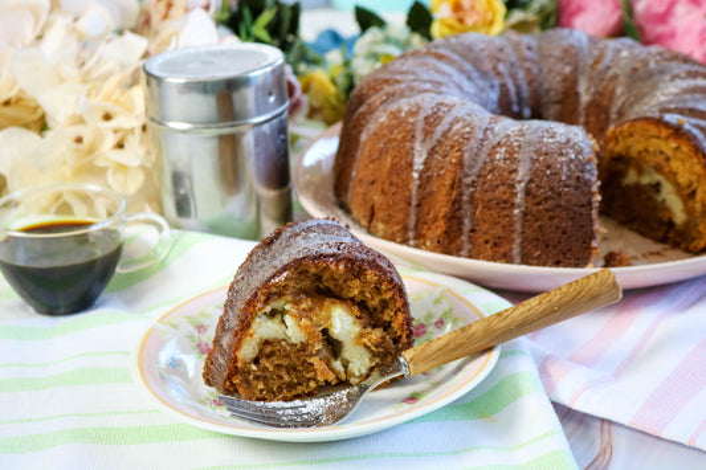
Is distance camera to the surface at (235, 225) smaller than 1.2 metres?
yes
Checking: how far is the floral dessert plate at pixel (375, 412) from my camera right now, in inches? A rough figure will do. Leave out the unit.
19
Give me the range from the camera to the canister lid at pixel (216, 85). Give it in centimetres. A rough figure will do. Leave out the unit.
62
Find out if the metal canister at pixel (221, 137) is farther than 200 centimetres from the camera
no
